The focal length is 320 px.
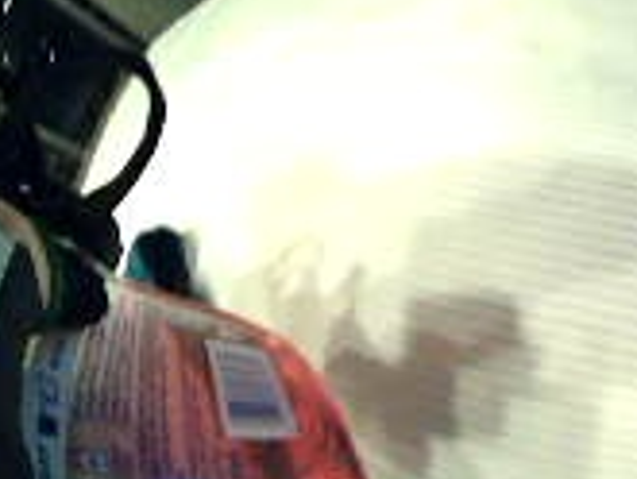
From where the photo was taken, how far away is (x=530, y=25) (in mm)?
123

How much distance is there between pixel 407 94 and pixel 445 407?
0.158 m

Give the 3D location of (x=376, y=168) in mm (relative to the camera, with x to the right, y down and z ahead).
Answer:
(29, -36, 157)

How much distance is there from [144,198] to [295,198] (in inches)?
8.94

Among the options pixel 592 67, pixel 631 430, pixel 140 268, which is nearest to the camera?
pixel 631 430

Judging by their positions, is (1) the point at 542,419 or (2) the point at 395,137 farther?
(2) the point at 395,137

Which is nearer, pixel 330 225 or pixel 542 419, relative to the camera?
pixel 542 419

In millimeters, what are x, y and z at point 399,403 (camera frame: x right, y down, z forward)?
(31, 72, 122)

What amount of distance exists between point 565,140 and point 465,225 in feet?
0.203

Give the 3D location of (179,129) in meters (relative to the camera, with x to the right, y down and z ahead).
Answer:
(-0.156, -0.113, 0.315)

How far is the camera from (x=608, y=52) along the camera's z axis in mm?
94

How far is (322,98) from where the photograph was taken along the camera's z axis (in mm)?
195

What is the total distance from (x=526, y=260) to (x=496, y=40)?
5.02 inches

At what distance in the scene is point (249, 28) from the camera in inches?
12.10

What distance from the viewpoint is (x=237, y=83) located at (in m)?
0.270

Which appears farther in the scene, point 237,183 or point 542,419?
point 237,183

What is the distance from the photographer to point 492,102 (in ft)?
0.422

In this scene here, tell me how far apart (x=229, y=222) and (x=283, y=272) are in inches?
2.51

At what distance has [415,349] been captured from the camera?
0.124 m

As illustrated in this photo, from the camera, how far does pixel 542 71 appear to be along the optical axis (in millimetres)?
116

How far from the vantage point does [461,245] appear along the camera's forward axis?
123mm

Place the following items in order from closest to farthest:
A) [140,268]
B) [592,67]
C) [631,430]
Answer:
1. [631,430]
2. [592,67]
3. [140,268]

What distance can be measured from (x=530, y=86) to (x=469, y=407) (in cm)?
15.3
